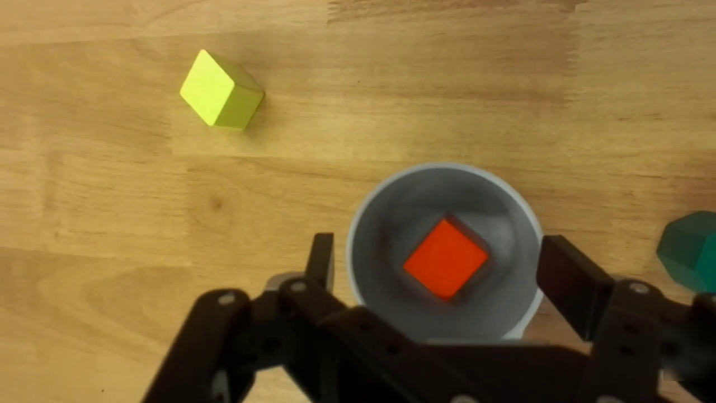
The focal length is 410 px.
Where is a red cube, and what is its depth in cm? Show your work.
Location: (447, 258)
Edges: (423, 285), (467, 235)
Size in the image = √((467 - 423)² + (285 - 235)²) = 67 px
Real size ≈ 3.3 cm
Depth = focal length × real size / size in the image = 410 × 3.3 / 67 = 20.2 cm
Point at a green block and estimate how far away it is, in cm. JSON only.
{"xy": [690, 252], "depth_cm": 17.9}
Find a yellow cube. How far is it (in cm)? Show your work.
Location: (220, 92)
Edges: (187, 76), (254, 112)
Size in the image = √((254 - 187)² + (112 - 76)²) = 76 px
Real size ≈ 4.2 cm
Depth = focal length × real size / size in the image = 410 × 4.2 / 76 = 22.7 cm
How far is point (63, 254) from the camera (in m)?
0.309
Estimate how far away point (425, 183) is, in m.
0.206
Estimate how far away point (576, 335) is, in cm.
22.2
